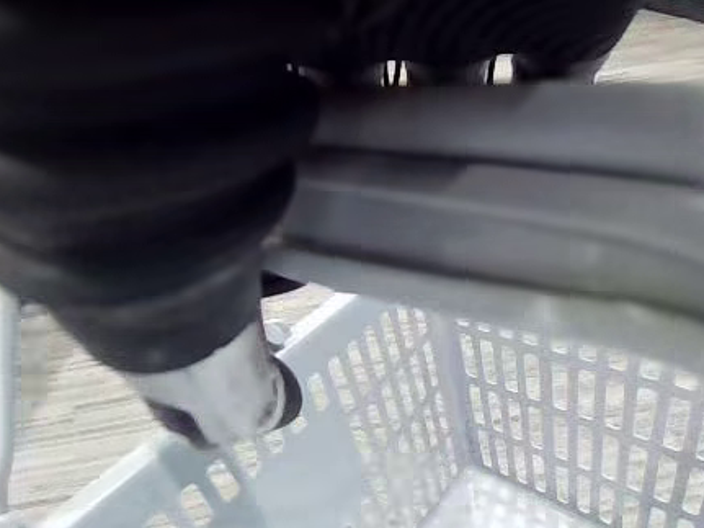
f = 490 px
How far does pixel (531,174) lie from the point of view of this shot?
Around 65 millimeters
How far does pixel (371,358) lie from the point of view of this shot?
Around 252 millimeters
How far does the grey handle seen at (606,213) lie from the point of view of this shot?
Around 60 millimeters
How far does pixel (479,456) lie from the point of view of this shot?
Around 334 millimeters
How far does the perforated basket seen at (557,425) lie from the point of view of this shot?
Around 282 millimeters
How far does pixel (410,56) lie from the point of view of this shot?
Around 76 millimeters
